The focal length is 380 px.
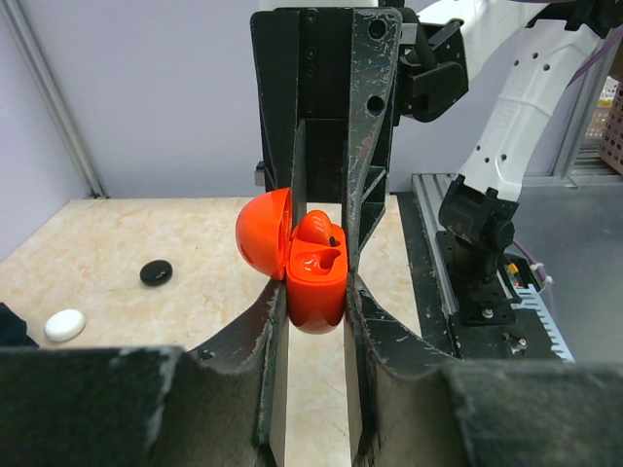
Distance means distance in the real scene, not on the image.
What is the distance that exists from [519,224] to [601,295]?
179 millimetres

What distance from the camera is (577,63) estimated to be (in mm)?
394

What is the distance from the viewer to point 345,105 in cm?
19.3

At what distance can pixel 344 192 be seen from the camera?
0.166 m

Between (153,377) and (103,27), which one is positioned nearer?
(153,377)

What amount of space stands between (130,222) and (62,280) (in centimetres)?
17.0

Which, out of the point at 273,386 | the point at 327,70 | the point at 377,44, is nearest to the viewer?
the point at 273,386

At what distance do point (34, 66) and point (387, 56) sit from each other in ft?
2.693

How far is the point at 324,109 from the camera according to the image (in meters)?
0.195

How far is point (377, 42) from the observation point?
16.6cm

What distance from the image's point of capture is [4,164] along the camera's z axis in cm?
66.7

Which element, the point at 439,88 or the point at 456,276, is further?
the point at 456,276

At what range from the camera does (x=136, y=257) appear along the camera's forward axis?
0.649 m

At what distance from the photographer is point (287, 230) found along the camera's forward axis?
0.135 meters

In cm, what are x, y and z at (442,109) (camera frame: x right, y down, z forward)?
(9.8, -9.7, 29.4)

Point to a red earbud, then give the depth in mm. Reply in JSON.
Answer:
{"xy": [322, 232], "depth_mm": 139}

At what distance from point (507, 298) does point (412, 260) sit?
15.0 centimetres

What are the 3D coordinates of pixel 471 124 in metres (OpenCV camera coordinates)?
(0.306, -0.217, 0.745)
